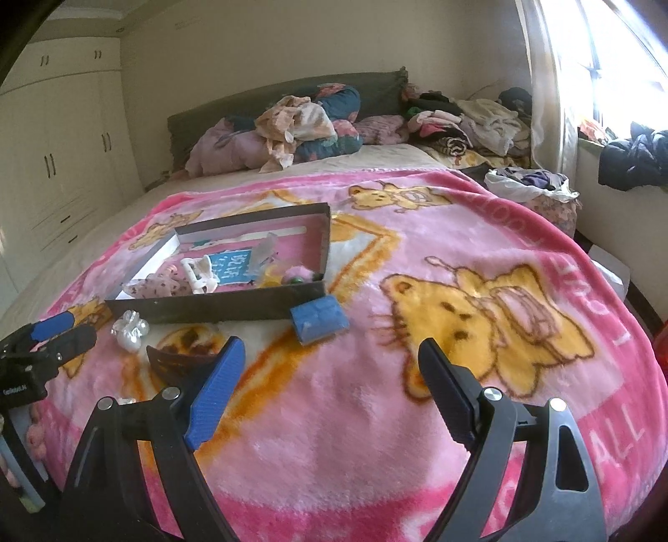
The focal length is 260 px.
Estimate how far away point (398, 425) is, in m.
0.140
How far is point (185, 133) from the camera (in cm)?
179.9
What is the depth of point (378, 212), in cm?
44.2
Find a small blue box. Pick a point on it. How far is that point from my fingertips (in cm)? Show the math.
Where the fingertips would meet: pixel (333, 344), depth ~ 12.9 cm
Small blue box: pixel (320, 319), depth ~ 20.6 cm
Forward = object depth - fingertip depth = 20.6 - 12.9 = 7.7 cm
Right of the fingertips ~ -1.1 cm
Down from the fingertips ~ 0.1 cm
Straight-line distance = sqrt(forward**2 + right**2 + down**2) = sqrt(7.7**2 + (-1.1)**2 + 0.1**2) = 7.8 cm
